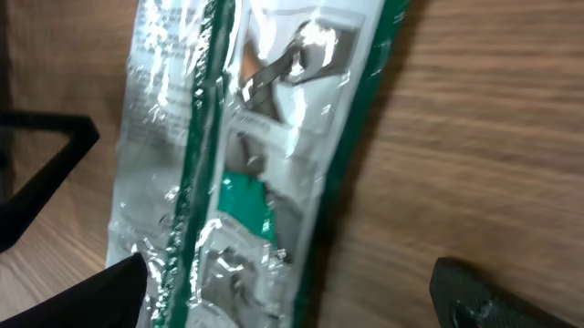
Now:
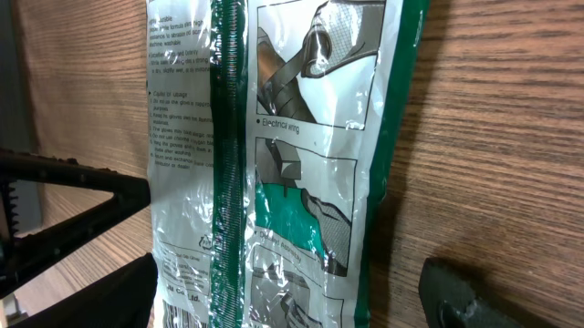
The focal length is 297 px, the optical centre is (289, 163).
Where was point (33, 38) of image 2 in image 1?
[19, 28]
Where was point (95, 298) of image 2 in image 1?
on the gripper
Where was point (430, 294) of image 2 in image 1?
on the gripper
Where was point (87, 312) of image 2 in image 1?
on the gripper
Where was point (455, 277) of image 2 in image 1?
on the gripper
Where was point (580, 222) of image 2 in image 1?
out of view
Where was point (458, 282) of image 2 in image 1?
on the gripper
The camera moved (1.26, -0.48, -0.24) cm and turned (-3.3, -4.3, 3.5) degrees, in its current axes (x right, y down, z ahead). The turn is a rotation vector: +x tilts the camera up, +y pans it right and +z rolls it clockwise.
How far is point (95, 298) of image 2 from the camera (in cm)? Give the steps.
Match in image 1: it moves with the camera, so can't triangulate
Estimated depth ≈ 6.6 cm
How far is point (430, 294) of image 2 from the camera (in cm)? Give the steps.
Match in image 1: it moves with the camera, so can't triangulate
Estimated depth ≈ 8.8 cm
